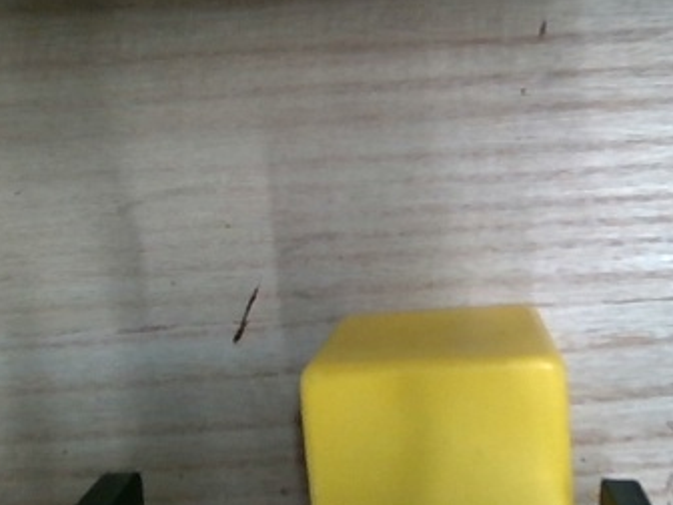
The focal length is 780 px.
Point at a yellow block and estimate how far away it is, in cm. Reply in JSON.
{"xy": [435, 411], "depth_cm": 14.4}
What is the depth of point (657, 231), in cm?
18.7
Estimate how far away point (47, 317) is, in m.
0.193
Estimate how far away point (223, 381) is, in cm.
19.3
